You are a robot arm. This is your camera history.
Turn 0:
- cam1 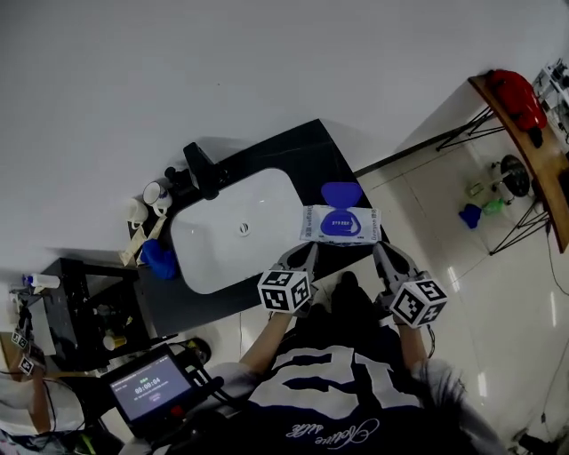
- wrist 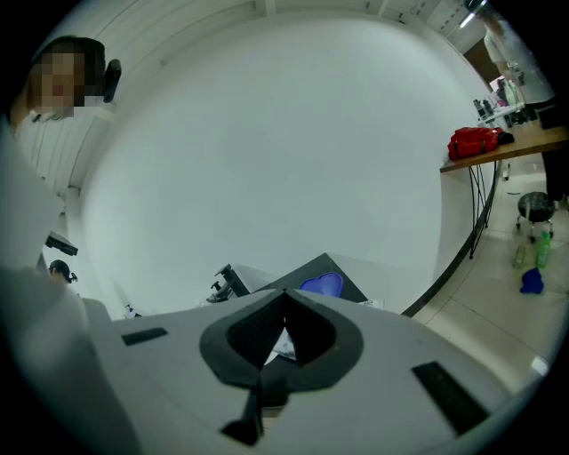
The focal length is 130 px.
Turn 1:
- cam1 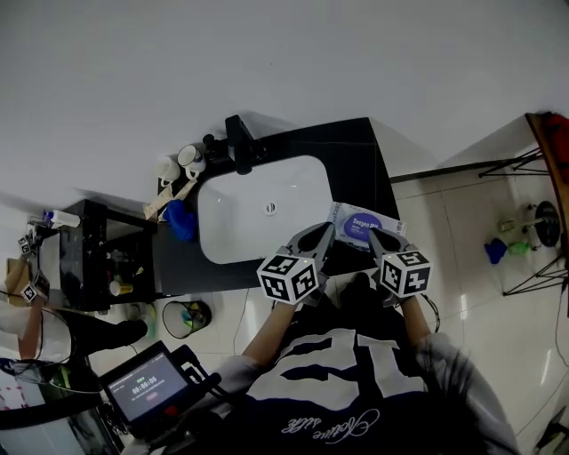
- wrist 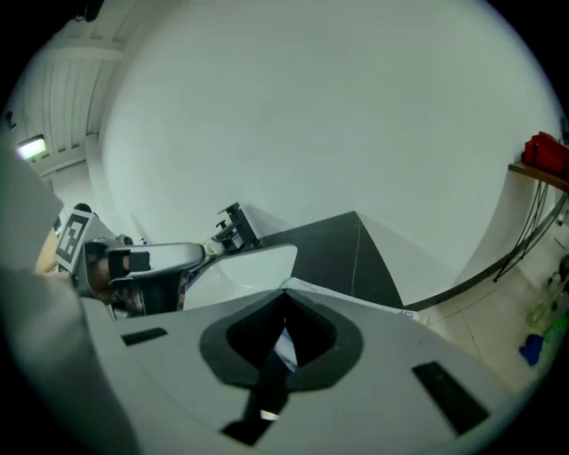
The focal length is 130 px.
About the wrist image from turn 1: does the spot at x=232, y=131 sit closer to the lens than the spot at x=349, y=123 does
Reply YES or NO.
NO
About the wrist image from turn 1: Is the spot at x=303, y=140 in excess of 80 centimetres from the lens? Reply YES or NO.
NO
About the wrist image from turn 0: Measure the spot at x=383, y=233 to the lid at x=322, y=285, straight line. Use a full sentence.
The 3D distance between the spot at x=383, y=233 and the lid at x=322, y=285 comes to 47.7 centimetres.
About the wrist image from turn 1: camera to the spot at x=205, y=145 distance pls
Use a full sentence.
The camera is separated from the spot at x=205, y=145 by 44.7 centimetres.
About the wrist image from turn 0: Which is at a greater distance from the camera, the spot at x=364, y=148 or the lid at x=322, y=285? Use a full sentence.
In terms of distance to the camera, between the spot at x=364, y=148 and the lid at x=322, y=285 the larger belongs to the spot at x=364, y=148.
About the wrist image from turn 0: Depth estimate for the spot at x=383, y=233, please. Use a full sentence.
The picture puts the spot at x=383, y=233 at a depth of 55.3 centimetres.
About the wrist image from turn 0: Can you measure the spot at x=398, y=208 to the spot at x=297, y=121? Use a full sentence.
The distance from the spot at x=398, y=208 to the spot at x=297, y=121 is 63.8 centimetres.
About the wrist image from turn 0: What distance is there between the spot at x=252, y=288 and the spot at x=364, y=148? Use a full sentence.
The 3D distance between the spot at x=252, y=288 and the spot at x=364, y=148 comes to 84.7 centimetres.
